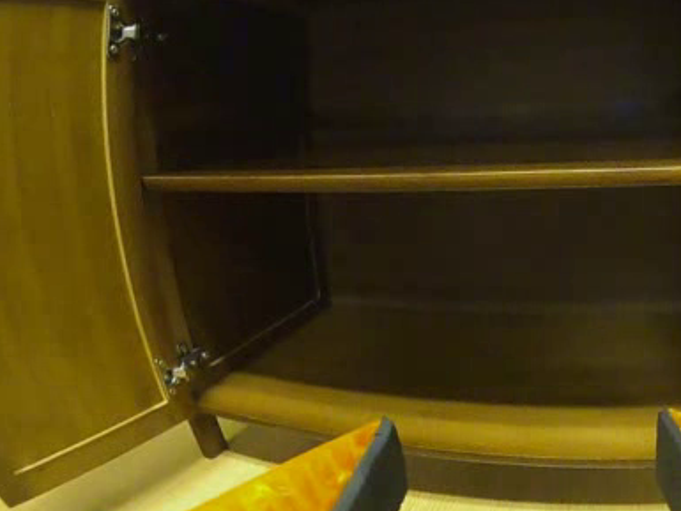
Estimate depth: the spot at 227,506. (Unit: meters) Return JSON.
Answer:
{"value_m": 0.121}
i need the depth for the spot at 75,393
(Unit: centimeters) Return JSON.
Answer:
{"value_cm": 50.5}
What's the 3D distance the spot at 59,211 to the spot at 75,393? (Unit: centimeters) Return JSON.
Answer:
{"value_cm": 19.5}
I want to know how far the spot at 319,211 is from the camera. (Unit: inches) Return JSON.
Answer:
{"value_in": 38.1}
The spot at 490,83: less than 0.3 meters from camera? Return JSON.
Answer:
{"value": false}
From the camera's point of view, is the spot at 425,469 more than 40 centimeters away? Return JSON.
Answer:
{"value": true}
